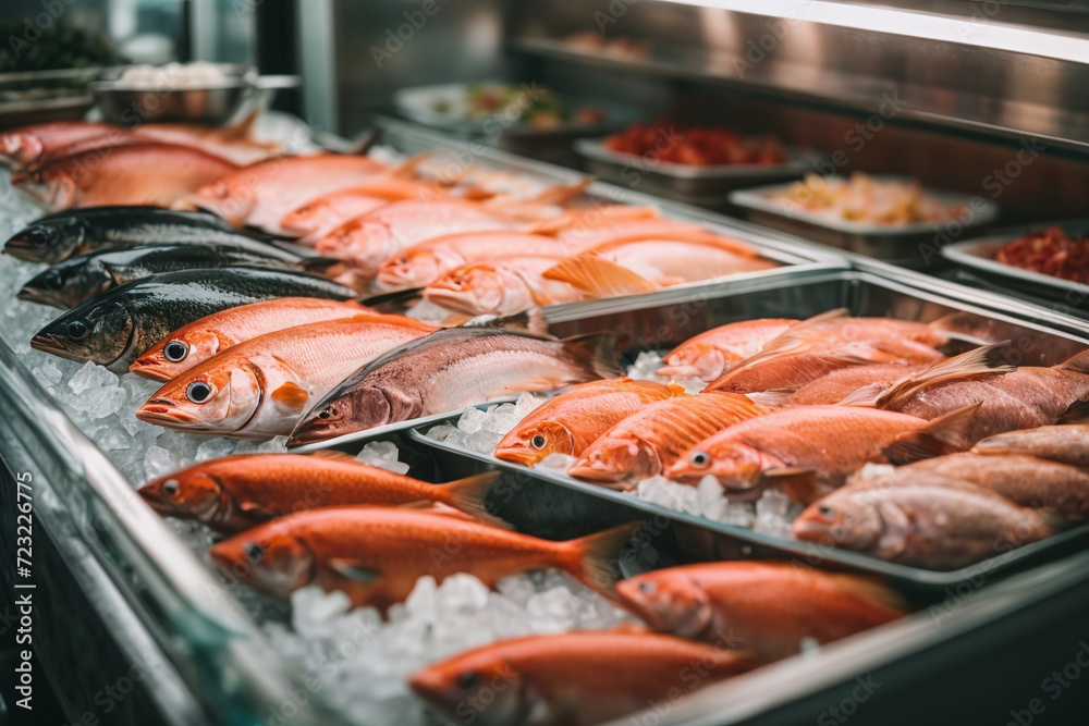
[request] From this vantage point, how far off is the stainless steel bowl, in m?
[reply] 2.03
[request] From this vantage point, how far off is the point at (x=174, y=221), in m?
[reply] 1.50
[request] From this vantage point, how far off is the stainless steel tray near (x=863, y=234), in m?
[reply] 1.72
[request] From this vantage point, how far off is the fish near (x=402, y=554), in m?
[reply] 0.98
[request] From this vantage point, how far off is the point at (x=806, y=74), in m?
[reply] 1.79
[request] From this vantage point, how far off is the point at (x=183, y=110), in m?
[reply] 2.04
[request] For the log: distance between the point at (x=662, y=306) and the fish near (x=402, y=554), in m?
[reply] 0.51
